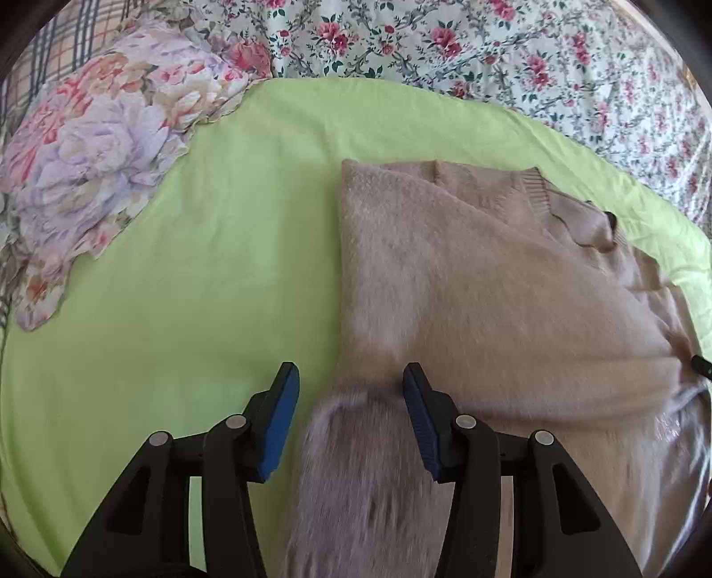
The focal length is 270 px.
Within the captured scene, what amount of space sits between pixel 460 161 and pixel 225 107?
293mm

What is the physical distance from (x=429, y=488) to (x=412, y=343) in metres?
0.072

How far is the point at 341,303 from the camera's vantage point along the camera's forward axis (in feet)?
0.482

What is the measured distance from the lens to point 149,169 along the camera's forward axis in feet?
0.716

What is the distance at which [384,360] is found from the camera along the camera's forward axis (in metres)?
0.126

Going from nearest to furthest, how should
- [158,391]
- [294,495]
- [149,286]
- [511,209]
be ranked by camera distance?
[294,495], [158,391], [149,286], [511,209]

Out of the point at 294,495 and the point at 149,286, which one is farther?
the point at 149,286

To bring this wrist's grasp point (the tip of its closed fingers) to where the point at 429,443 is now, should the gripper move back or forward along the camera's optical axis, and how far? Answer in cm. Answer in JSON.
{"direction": "back", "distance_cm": 5.7}

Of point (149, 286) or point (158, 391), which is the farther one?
point (149, 286)

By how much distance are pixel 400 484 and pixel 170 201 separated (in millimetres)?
277

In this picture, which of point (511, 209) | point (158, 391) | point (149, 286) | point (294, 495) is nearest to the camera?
point (294, 495)

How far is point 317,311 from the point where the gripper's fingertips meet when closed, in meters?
0.041

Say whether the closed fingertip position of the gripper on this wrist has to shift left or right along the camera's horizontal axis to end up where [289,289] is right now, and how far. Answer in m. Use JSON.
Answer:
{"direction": "left", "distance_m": 0.037}

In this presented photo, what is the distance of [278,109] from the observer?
9.98 inches

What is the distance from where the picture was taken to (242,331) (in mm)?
145

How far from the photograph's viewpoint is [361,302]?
0.141 meters

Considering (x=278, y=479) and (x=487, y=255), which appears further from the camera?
(x=487, y=255)

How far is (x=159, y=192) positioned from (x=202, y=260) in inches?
4.97

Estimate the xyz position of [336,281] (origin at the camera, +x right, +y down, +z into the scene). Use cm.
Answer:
(-0.9, -1.0, 16.6)

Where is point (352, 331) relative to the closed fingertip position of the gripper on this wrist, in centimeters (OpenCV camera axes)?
(0.1, -1.8, 0.3)

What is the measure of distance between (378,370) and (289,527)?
0.279 ft

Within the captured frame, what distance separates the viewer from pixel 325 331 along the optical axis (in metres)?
0.148

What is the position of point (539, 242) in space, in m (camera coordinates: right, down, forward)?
(0.148, -0.043, 0.175)

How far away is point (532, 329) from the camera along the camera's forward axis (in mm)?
136

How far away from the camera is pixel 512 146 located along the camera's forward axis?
9.73 inches

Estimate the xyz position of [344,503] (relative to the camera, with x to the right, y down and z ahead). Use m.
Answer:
(-0.003, 0.088, 0.093)

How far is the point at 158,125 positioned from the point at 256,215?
203 mm
